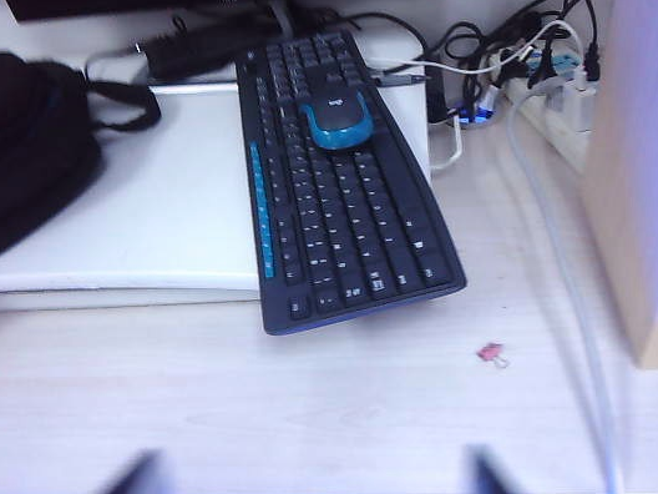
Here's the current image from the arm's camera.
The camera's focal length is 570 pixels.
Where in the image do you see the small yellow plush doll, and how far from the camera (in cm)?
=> Not in the image
Figure out whether the small pink clip at (490, 352) lies left or right of the hand.
=> Right
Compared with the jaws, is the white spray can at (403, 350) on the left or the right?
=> Not in the image
